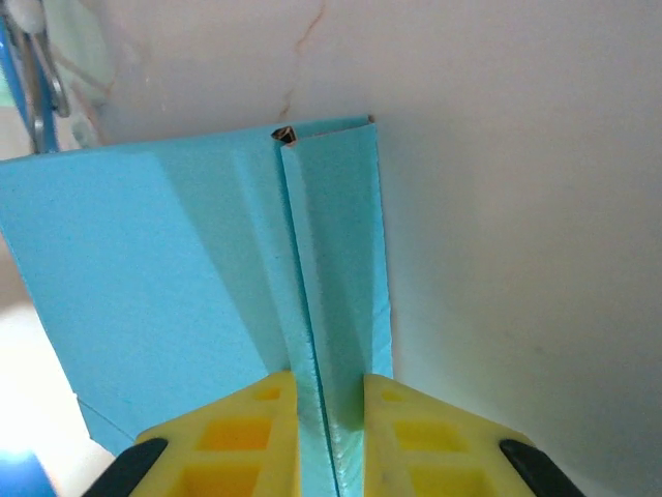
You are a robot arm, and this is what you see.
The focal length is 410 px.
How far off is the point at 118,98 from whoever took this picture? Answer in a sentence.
The range from the camera to the point at 118,98 is 0.187 meters.
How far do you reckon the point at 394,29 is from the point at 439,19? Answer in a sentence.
A string stretched from the point at 394,29 to the point at 439,19 would measure 0.009 meters.
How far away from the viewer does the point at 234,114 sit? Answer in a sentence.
The range from the camera to the point at 234,114 is 0.121 meters.
